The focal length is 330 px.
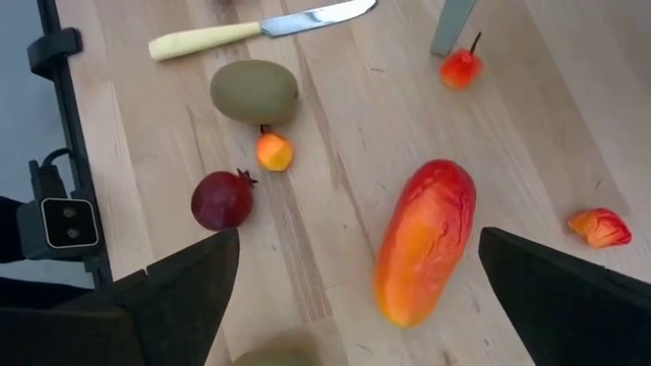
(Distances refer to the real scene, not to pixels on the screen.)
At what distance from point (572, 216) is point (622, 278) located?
0.214m

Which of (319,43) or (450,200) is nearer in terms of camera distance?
(450,200)

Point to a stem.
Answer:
[475,42]

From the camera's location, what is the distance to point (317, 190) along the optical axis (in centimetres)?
27.9

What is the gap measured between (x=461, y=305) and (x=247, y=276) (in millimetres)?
173

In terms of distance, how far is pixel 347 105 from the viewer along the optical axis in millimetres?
284

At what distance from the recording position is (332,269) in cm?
26.9

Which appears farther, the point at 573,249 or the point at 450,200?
the point at 573,249

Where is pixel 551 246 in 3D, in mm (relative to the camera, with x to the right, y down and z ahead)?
(169, 47, 246)

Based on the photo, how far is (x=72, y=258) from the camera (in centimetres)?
28.7

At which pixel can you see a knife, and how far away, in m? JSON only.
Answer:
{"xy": [258, 28], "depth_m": 0.300}

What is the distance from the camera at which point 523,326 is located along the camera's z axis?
86 millimetres

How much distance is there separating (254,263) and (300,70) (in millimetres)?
174

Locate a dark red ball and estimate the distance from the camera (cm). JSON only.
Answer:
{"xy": [221, 199], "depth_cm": 24.6}

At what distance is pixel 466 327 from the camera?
24.7 centimetres

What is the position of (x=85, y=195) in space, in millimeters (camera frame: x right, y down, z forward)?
(-229, 11, 310)

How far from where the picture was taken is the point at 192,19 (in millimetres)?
319

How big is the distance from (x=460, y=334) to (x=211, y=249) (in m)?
0.229

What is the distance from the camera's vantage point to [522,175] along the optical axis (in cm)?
25.5

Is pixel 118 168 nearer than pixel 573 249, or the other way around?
pixel 573 249
